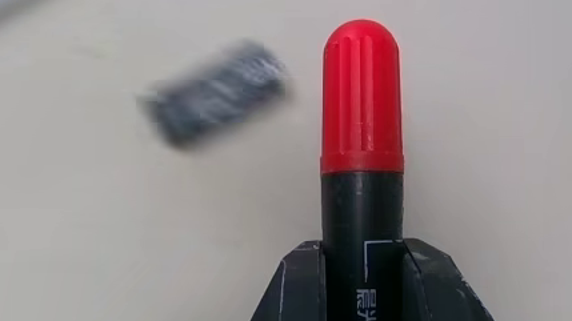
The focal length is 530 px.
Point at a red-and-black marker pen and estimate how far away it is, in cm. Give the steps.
Pixel: (362, 115)
Opposite edges: (323, 249), (403, 249)
Size in pixels = 403 − 323 = 80 px
Actual size ≈ 1.8 cm
Distance from the camera = focal length × actual size ÷ size in pixels = 530 × 1.8 ÷ 80 = 11.9 cm
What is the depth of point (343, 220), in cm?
11.7
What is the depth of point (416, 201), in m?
0.200
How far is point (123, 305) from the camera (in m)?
0.174
